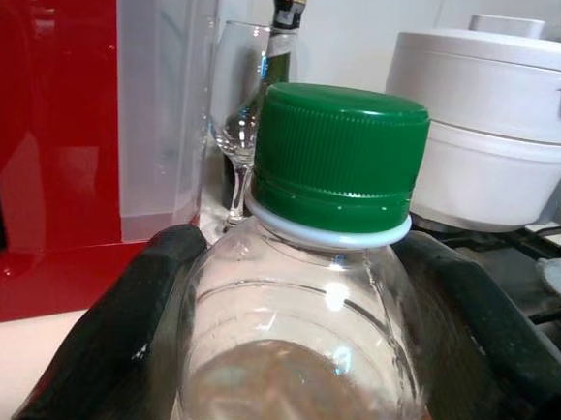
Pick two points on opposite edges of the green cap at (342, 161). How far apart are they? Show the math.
Actual span ≈ 2.7 cm
Edges: (257, 144), (416, 177)
Span in pixels = √((416 - 257)² + (177 - 144)²) = 162 px
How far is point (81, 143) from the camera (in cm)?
20.2
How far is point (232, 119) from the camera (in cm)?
37.2
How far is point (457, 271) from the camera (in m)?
0.07
